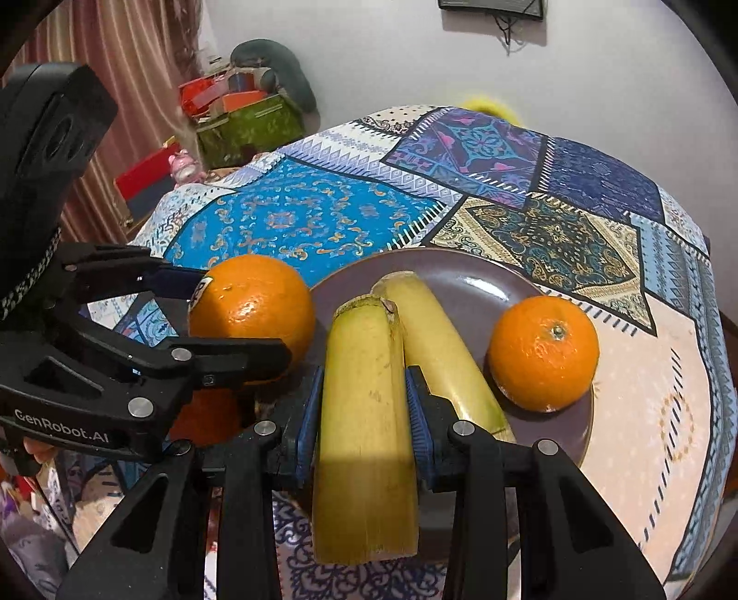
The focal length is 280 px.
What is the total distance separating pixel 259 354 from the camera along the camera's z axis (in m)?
0.10

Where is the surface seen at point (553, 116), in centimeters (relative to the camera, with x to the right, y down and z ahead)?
(74.7, -73.1, 72.6)

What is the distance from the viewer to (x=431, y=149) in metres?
0.35

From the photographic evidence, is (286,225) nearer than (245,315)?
No

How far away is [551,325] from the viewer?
114 mm

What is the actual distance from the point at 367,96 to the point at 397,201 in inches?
46.07

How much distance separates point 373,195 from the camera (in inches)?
12.44

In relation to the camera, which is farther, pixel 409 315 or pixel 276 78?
pixel 276 78

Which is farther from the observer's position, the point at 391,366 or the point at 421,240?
the point at 421,240

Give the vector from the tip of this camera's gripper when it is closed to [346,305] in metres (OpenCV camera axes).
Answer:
(-0.007, -0.037, -0.002)

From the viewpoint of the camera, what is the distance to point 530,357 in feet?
0.37

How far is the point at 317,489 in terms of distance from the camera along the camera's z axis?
0.256ft

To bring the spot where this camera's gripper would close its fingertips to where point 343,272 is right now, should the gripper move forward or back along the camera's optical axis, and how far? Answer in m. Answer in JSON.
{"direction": "forward", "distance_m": 0.069}

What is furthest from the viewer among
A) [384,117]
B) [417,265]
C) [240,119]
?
[240,119]

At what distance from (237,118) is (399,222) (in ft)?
4.17

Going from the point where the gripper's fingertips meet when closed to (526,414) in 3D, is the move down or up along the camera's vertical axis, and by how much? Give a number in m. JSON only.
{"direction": "down", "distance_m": 0.024}

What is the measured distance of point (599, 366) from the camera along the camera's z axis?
0.14 m

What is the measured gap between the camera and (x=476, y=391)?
0.383 ft

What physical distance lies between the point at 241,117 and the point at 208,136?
25.8cm

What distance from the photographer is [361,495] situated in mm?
70

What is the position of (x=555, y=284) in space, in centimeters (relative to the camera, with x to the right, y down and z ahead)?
(16.6, -1.8, 20.1)

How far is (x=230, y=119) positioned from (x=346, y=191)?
3.858 ft

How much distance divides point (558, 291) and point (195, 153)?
1.77 metres

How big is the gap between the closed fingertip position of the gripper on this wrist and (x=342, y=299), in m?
0.07

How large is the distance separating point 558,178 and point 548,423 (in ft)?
1.15

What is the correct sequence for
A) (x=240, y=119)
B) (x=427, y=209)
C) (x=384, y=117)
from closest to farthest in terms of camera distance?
(x=427, y=209)
(x=384, y=117)
(x=240, y=119)

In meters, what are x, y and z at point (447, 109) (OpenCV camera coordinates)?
(0.159, -0.359, 0.413)
